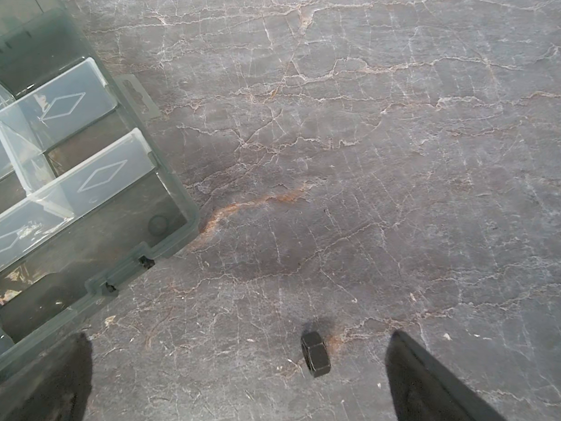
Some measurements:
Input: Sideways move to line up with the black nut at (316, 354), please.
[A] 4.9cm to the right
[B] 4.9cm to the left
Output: [A] 4.9cm to the right
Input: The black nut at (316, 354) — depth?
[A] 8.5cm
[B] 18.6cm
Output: [B] 18.6cm
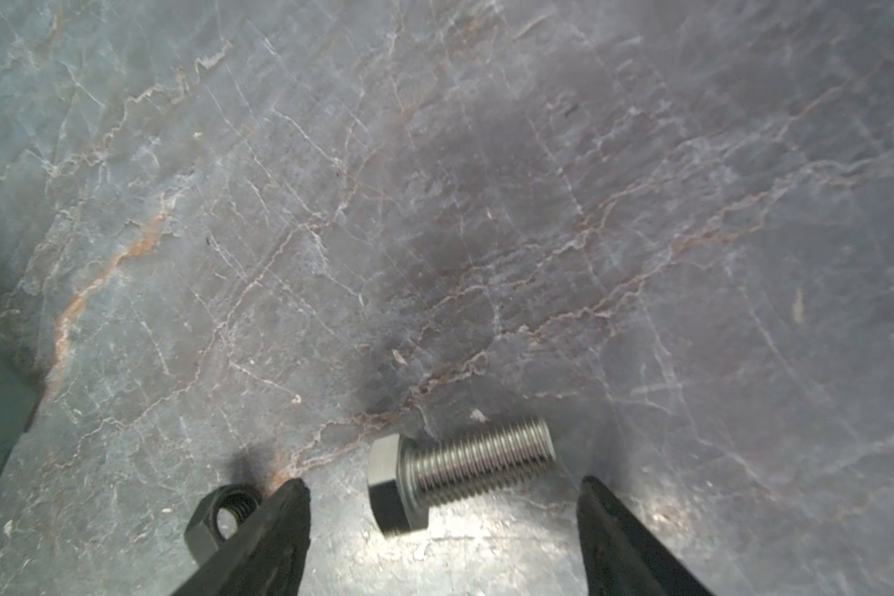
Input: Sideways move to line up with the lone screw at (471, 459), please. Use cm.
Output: 0.9cm to the right
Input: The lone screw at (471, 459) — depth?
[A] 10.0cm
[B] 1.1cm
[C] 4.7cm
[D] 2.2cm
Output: [A] 10.0cm
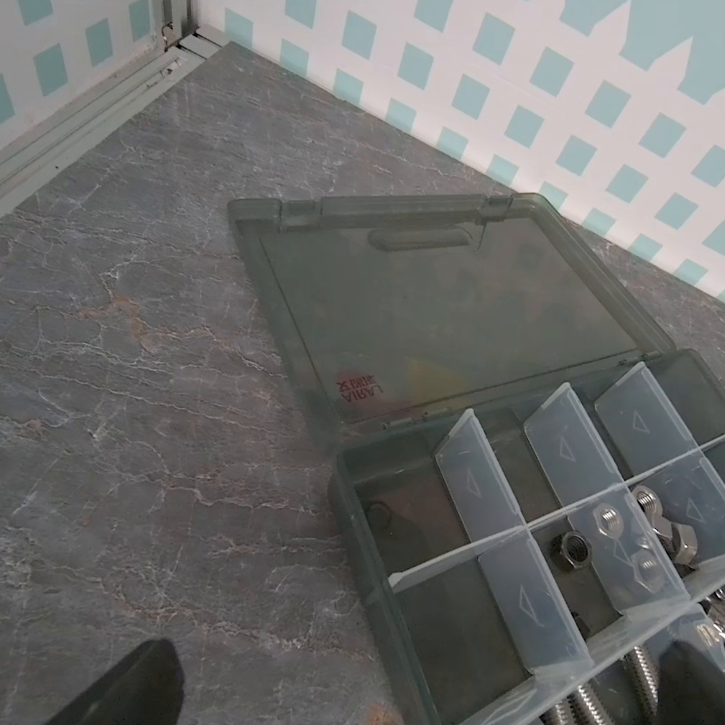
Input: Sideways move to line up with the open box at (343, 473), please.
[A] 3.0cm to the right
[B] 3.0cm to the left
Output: [B] 3.0cm to the left
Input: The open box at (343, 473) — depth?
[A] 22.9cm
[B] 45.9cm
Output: [A] 22.9cm
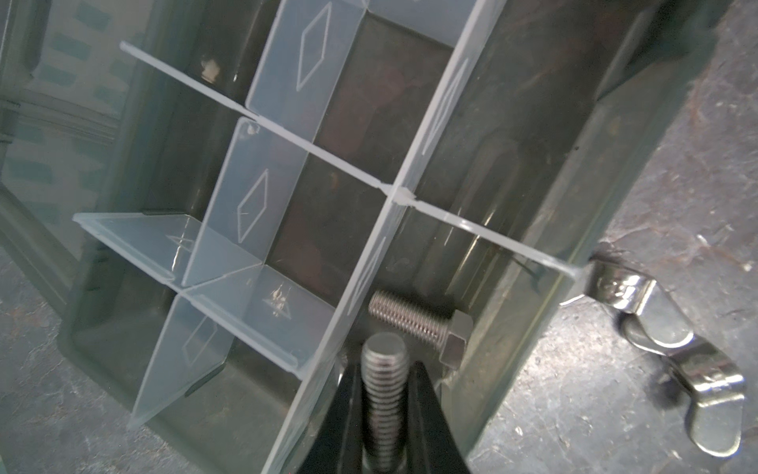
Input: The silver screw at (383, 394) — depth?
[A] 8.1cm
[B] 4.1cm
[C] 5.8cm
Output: [A] 8.1cm
